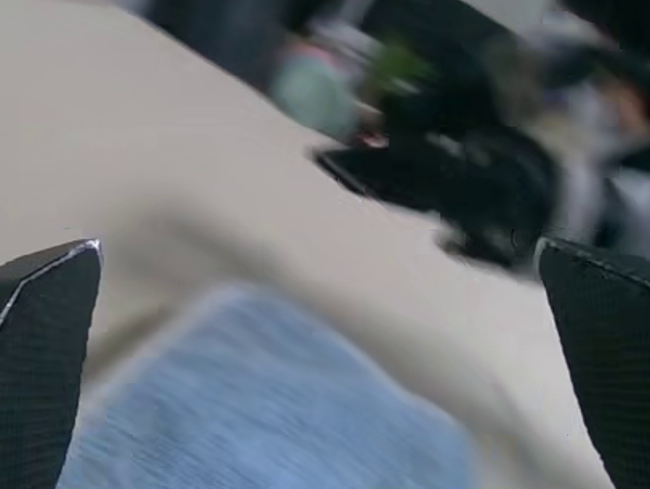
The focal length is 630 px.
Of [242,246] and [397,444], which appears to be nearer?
[397,444]

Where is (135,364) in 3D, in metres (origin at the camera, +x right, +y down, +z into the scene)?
(-0.056, 0.036, 0.185)

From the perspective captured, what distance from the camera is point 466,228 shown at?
0.935 feet

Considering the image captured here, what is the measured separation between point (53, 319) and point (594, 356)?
73 mm

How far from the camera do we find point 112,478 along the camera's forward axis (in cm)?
15.6

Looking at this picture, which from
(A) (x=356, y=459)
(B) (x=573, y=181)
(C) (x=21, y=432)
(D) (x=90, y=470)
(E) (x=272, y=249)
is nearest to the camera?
(C) (x=21, y=432)

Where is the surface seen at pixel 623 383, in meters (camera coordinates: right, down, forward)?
(0.037, 0.017, 0.083)

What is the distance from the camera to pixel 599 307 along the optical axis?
8.9 centimetres

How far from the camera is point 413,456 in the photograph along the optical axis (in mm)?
232

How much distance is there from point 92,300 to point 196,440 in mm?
93

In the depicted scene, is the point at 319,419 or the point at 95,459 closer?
the point at 95,459

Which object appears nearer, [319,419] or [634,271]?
[634,271]

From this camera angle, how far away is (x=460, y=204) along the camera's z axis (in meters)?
0.281

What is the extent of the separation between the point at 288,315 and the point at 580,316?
172 millimetres

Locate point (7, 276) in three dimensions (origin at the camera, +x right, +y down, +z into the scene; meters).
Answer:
(-0.039, 0.004, 0.074)

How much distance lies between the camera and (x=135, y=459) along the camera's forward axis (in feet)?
0.530

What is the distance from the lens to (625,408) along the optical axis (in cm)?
8.3

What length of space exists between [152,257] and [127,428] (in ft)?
0.436

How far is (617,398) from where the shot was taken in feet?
0.279

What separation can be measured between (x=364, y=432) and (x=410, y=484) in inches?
0.89

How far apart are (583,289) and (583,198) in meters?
0.216

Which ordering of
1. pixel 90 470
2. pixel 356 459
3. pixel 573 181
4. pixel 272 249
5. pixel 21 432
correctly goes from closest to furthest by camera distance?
pixel 21 432 < pixel 90 470 < pixel 356 459 < pixel 573 181 < pixel 272 249

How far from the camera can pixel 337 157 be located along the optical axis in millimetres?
283
